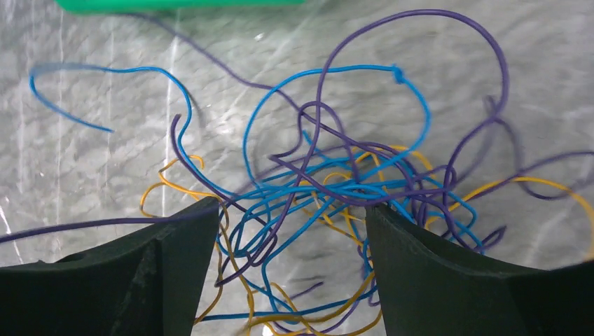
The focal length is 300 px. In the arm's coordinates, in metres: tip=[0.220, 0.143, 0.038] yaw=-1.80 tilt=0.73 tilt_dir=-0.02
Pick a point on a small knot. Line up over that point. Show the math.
Small knot: at (398, 73)
Where the gripper would land: (300, 192)
Error right in the picture ≈ 0.052 m
Error up in the picture ≈ 0.064 m
Picture right, in the arm's axes = (cos(yaw), sin(yaw)) = (cos(-1.80), sin(-1.80)) = (-0.227, -0.974)
Picture up, in the arm's axes = (-sin(yaw), cos(yaw)) = (0.974, -0.227)
Move = error right · picture right + error up · picture up = 0.052 · (-0.227, -0.974) + 0.064 · (0.974, -0.227) = (0.051, -0.065) m
Target = tip + move = (0.220, 0.143) + (0.051, -0.065) = (0.271, 0.078) m
Length of the move = √(0.051² + (-0.065)²) = 0.083 m
Lined up before moving (within 0.02 m)? 0.083 ≥ 0.02, so no
